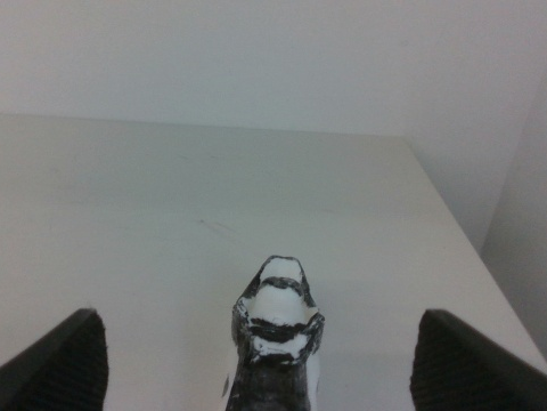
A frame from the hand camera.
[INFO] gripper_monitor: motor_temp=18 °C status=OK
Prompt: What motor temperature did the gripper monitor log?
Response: The logged motor temperature was 18 °C.

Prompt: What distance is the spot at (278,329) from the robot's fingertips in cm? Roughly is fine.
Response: 13 cm

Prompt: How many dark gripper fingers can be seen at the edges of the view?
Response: Two fingers.

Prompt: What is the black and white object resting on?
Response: It is on a pale, flat table-like surface.

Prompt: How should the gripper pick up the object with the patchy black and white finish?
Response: Center the fingers on either side of it and close gently, so the finish doesn't get scraped.

